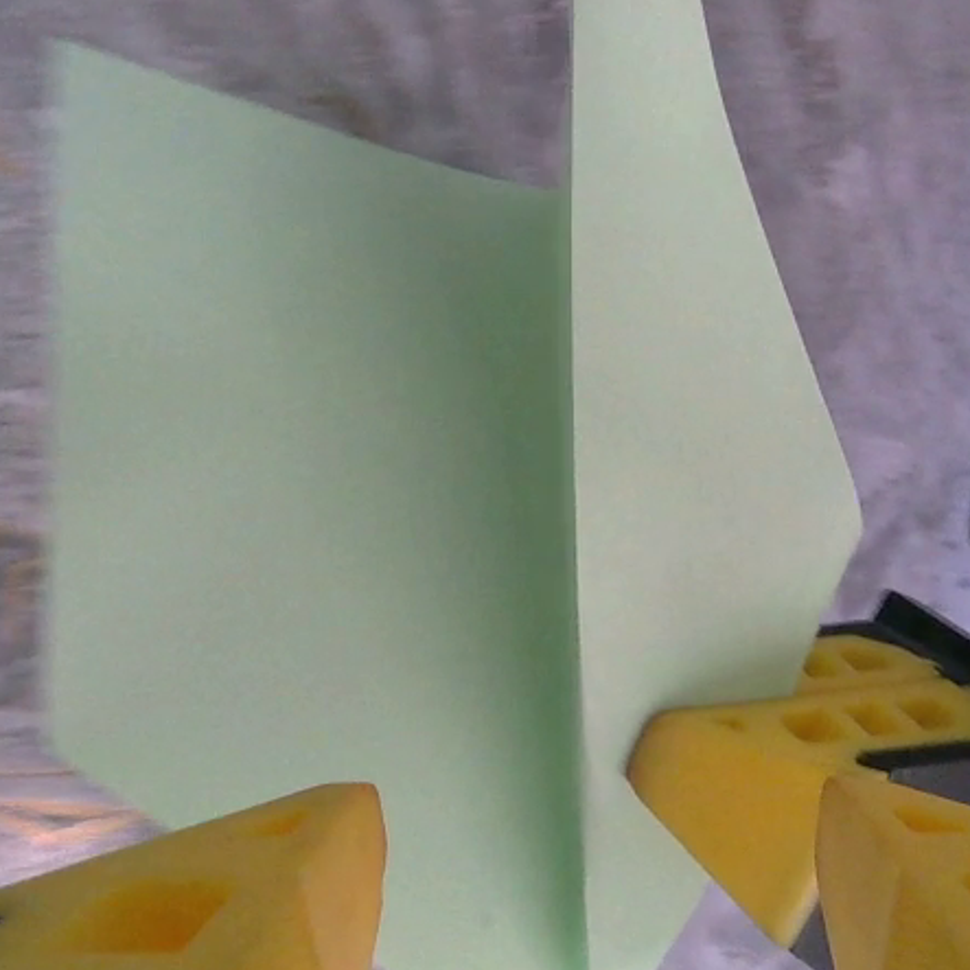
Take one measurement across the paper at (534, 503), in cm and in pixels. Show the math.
Real size ≈ 12.5 cm
Endpoints: (55, 503), (855, 503)
Size in pixels = 855 - 55 = 800 px
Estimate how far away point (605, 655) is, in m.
0.144
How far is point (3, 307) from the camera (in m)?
0.112
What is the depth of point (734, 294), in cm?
13.0
